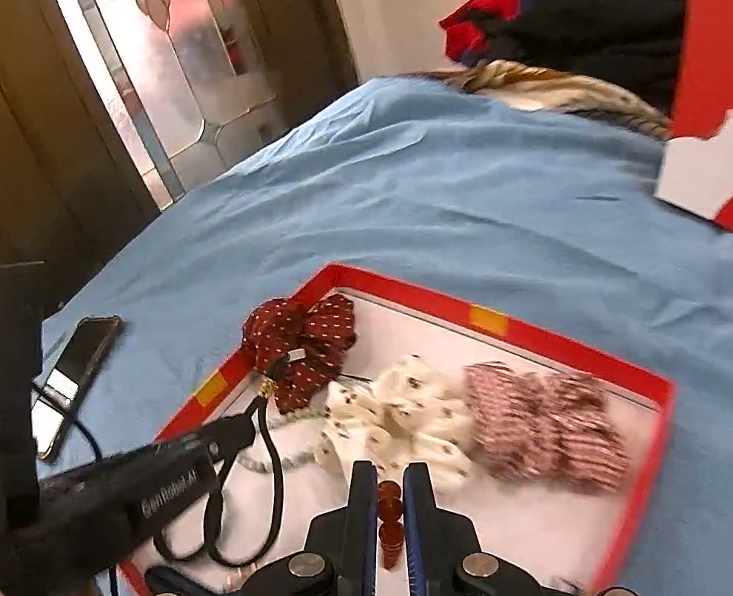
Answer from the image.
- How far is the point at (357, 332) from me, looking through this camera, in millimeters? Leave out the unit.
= 320
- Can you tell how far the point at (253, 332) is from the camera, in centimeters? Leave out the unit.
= 27.9
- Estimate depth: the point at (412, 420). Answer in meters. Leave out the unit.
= 0.228
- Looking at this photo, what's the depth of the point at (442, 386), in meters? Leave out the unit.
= 0.238
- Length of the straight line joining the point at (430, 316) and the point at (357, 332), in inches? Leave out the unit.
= 2.1
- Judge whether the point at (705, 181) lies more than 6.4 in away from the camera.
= Yes
